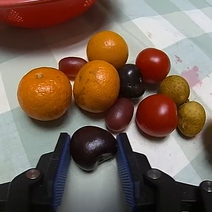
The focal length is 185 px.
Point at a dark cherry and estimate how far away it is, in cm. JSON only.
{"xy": [93, 152], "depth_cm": 10.8}
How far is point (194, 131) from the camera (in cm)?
12.6
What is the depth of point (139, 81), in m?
0.141
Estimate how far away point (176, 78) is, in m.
0.139
